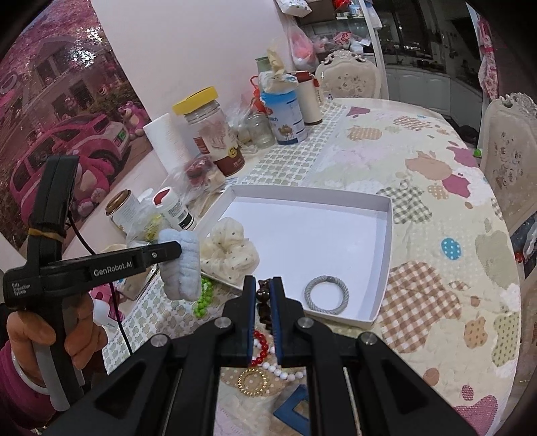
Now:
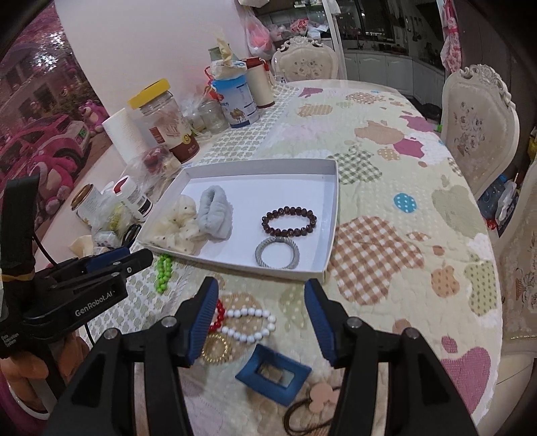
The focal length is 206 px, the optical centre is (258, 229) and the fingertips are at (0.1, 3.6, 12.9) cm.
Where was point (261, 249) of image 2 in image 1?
[311, 287]
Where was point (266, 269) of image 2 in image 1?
[316, 312]
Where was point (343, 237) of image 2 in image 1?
[392, 283]
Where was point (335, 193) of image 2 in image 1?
[388, 233]
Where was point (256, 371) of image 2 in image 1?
[293, 409]
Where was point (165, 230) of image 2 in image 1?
[210, 253]
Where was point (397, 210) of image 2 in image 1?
[444, 257]
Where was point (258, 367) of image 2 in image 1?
[296, 405]
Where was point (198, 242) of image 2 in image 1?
[244, 270]
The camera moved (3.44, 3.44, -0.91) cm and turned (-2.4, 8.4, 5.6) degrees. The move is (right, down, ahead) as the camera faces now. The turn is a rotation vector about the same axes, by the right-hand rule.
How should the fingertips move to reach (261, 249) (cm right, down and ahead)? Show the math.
Match in image 1: (311, 287)
Lens distortion: too large to triangulate
Depth ~ 28.3 cm
Right of the camera = (x - centre x) * depth / focal length = (261 - 258) * 28.3 / 206 = 0.4 cm
Down from the camera = (y - centre y) * depth / focal length = (249 - 229) * 28.3 / 206 = 2.7 cm
Offset = (right, down, depth) - fingertips = (0.4, 2.7, 28.3) - (0.1, 3.6, 12.9) = (0.3, -0.9, 15.4) cm
If I closed now, would that point be between the fingertips? no
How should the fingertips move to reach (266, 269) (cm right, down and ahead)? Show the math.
Match in image 1: (316, 312)
Lens distortion: too large to triangulate
Depth ~ 23.7 cm
Right of the camera = (x - centre x) * depth / focal length = (266 - 258) * 23.7 / 206 = 0.9 cm
Down from the camera = (y - centre y) * depth / focal length = (269 - 229) * 23.7 / 206 = 4.6 cm
Offset = (right, down, depth) - fingertips = (0.9, 4.6, 23.7) - (0.1, 3.6, 12.9) = (0.8, 1.0, 10.8) cm
If I closed now, would that point be between the fingertips? no
